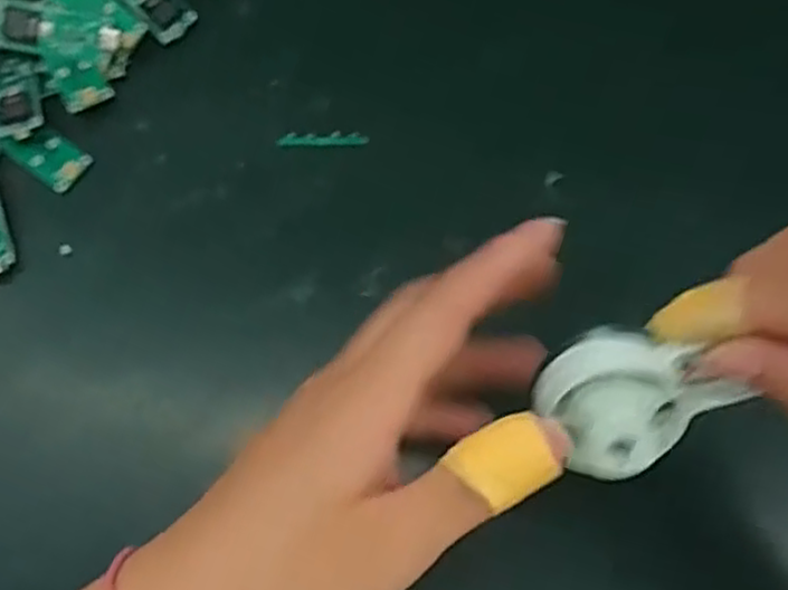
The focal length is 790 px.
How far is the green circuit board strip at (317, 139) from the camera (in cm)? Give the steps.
Edges: (276, 140), (369, 138)
Real size ≈ 3.9 cm
Apparent size = √((369 - 276)² + (140 - 138)²) = 93 px
Distance = focal length × real size / apparent size = 790 × 3.9 / 93 = 33.1 cm
